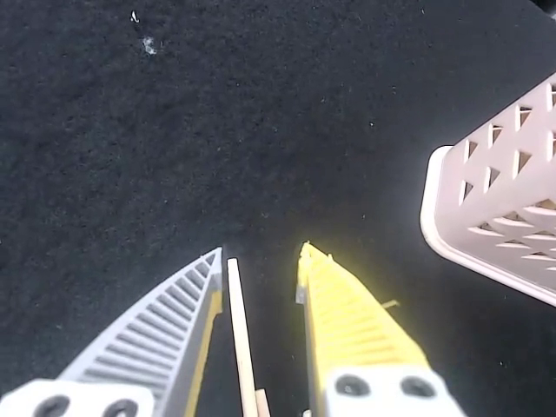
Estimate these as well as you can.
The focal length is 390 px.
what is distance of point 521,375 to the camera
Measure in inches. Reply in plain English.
Point 521,375 is at a depth of 7.9 inches.
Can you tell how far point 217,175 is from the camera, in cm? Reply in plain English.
The z-distance from the camera to point 217,175 is 19.9 centimeters.
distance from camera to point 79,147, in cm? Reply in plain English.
The distance between the lens and point 79,147 is 18.7 centimeters.
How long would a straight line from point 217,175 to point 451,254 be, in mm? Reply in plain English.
Measured in 3D, the distance from point 217,175 to point 451,254 is 130 millimeters.
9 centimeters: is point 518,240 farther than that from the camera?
Yes.
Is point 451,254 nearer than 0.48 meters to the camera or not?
Yes.
